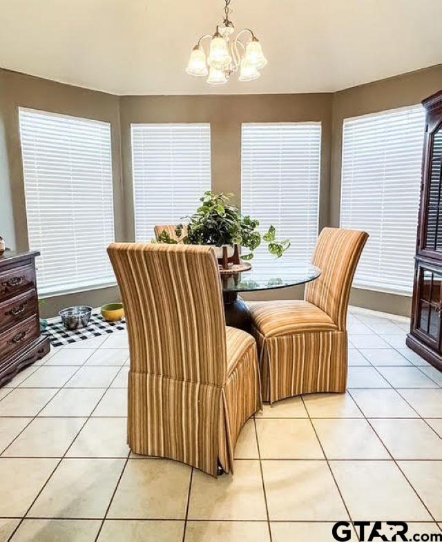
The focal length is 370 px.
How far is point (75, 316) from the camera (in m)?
3.600
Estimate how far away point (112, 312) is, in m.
3.840
